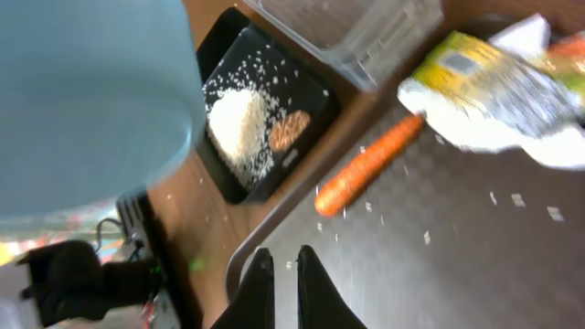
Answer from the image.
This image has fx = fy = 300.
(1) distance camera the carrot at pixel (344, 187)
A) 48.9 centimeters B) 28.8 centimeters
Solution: B
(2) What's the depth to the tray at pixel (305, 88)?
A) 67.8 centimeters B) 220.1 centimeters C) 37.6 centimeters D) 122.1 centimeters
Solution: C
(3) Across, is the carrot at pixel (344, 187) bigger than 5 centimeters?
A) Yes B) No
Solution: B
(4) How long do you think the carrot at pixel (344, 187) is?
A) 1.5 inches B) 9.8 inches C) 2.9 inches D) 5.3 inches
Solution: D
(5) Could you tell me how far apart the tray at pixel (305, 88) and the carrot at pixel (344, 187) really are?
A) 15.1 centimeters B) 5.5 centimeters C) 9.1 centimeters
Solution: A
